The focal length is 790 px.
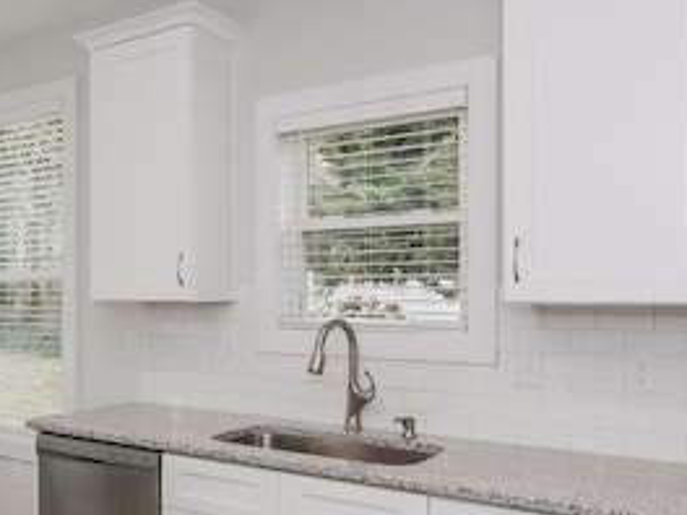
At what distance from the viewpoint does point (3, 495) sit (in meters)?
3.92

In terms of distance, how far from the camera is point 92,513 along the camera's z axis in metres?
2.72

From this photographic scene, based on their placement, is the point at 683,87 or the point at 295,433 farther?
the point at 295,433

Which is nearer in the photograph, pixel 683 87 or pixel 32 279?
pixel 683 87

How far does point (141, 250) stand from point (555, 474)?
5.71 ft

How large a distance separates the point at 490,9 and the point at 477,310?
1010mm

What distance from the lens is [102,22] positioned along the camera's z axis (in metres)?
3.77

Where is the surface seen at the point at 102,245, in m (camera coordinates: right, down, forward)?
(-1.02, -0.05, 3.21)

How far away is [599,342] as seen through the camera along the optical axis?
262 centimetres

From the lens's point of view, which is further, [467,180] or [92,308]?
[92,308]

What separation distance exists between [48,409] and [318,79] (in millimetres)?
2206

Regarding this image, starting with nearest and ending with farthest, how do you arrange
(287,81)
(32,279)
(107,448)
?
(107,448), (287,81), (32,279)

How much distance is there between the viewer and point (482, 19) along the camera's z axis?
286 centimetres

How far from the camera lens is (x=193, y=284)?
3008 millimetres

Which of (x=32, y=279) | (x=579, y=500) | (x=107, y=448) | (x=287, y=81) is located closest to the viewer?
(x=579, y=500)

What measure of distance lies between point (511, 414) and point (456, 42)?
50.3 inches

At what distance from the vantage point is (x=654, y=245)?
2.28 meters

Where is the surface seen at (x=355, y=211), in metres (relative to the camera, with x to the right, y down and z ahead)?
(0.03, -0.17, 3.11)

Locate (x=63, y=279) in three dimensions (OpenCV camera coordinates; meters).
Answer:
(-1.41, 0.11, 3.80)

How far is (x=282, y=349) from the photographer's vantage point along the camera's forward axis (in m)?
3.14

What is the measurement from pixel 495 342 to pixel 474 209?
17.8 inches

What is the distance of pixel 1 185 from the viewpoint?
4140mm

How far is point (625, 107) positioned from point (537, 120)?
8.9 inches
